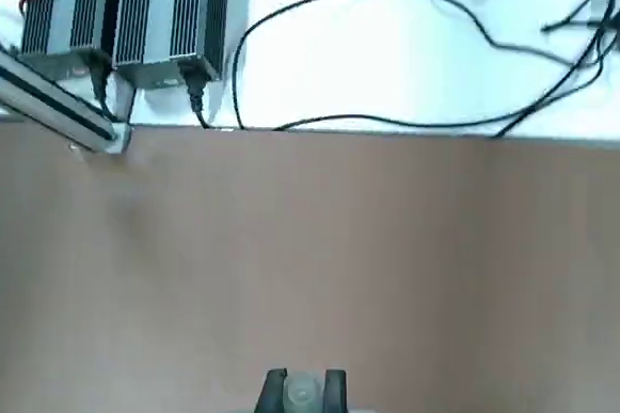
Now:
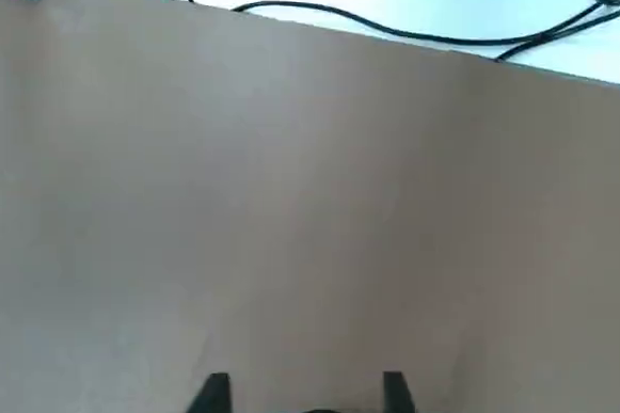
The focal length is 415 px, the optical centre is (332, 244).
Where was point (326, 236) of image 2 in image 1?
[401, 308]
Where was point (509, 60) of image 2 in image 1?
[507, 134]
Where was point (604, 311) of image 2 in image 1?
[613, 327]
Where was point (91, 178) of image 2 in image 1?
[212, 294]
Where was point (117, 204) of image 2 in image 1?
[239, 311]
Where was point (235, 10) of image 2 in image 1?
[279, 129]
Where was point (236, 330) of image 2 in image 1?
[354, 388]
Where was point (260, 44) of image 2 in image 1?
[309, 157]
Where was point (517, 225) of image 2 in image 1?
[539, 274]
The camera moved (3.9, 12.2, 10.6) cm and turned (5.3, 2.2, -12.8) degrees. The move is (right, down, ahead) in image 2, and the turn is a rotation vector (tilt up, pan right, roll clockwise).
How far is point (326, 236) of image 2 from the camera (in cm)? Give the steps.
Match in image 1: (401, 308)
Lens distortion: small
Without the rotation = (401, 308) rotated by (-5.3, -2.2, 12.8) degrees = (366, 360)
Disparity in y = 360 − 236 = 124 px
Pixels from centre = 360 − 244 = 116 px
Depth = (focal length × move down − pixels from centre × move ahead) ÷ disparity = (415 × 12.2 − 116 × 10.6) ÷ 124 = (5063 − 1229.6) ÷ 124 = 3833.4 ÷ 124 = 30.9 cm
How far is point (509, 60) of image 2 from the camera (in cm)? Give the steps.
Match in image 1: (507, 134)
Lens distortion: small
Without the rotation = (507, 134) rotated by (-5.3, -2.2, 12.8) degrees = (501, 213)
Disparity in y = 213 − 60 = 153 px
Pixels from centre = 213 − 244 = -31 px
Depth = (focal length × move down − pixels from centre × move ahead) ÷ disparity = (415 × 12.2 − (-31) × 10.6) ÷ 153 = (5063 − (-328.6)) ÷ 153 = 5391.6 ÷ 153 = 35.2 cm
